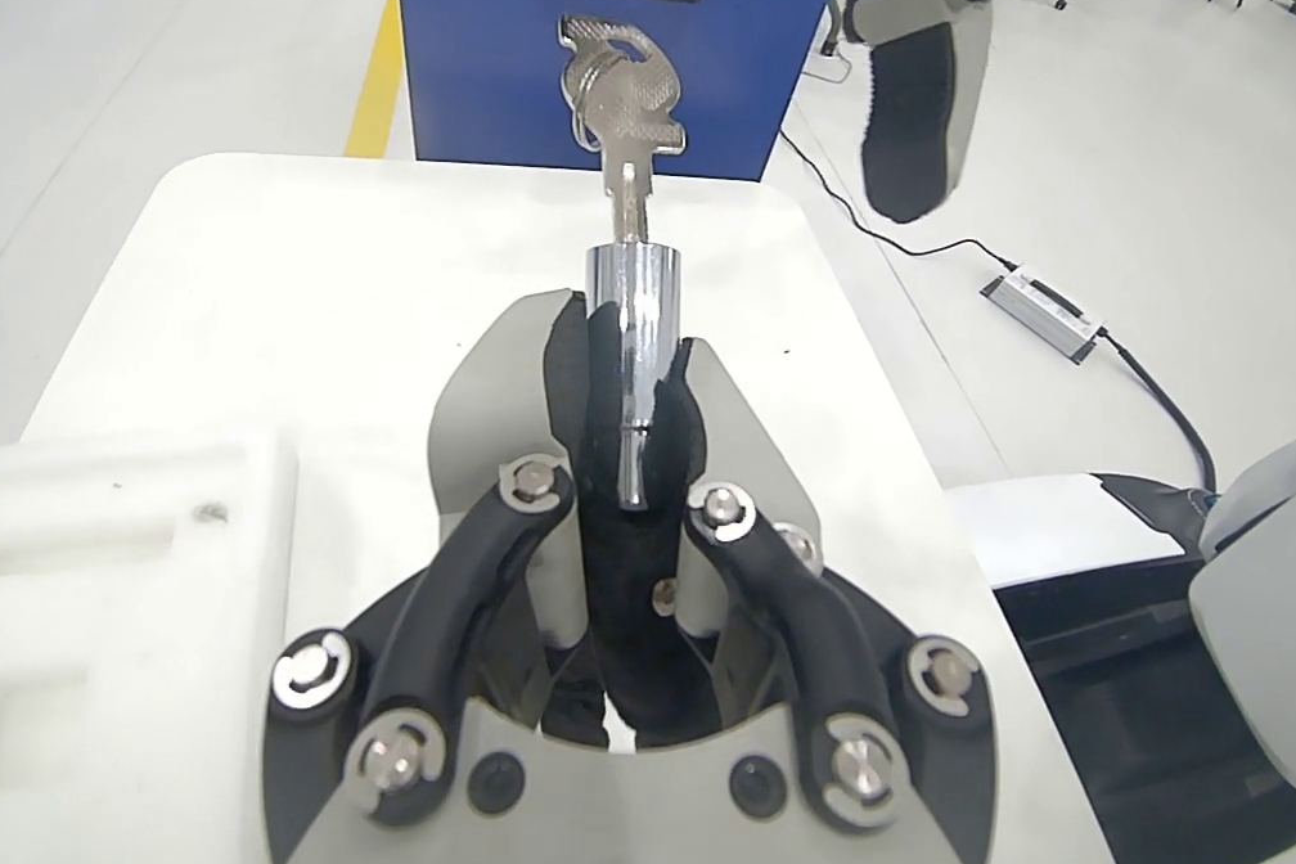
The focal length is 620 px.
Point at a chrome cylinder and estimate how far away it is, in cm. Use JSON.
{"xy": [635, 277], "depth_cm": 11.7}
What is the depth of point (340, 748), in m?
0.06
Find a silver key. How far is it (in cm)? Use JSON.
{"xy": [619, 84], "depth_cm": 13.1}
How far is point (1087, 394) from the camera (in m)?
1.47
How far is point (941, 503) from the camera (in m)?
0.43
